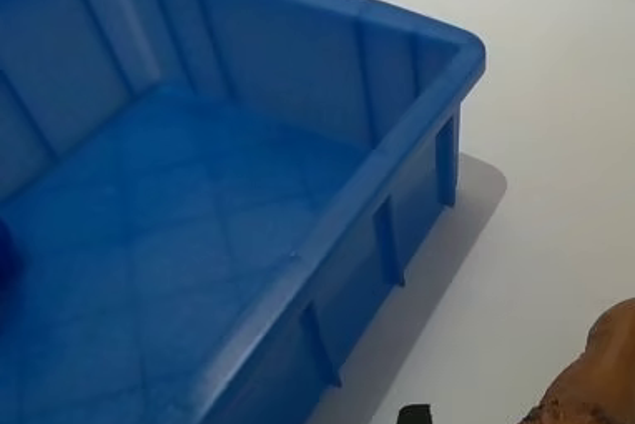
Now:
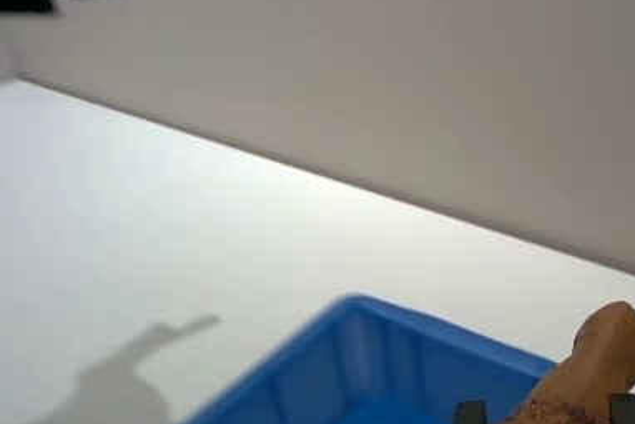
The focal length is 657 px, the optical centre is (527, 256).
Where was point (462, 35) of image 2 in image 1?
out of view
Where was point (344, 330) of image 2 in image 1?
out of view
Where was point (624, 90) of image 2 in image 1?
out of view
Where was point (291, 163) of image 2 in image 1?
out of view
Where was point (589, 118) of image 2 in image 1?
out of view
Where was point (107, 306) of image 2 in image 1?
out of view
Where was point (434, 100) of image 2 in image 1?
out of view
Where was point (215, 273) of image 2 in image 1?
out of view
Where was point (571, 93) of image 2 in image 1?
out of view
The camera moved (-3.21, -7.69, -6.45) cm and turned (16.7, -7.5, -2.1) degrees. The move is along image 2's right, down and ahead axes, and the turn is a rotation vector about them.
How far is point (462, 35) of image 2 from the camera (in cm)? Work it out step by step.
Same point in image 1: out of view, so can't triangulate
Depth by eye ≈ 49.8 cm
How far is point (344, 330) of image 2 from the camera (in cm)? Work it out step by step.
Same point in image 1: out of view, so can't triangulate
Depth by eye ≈ 37.1 cm
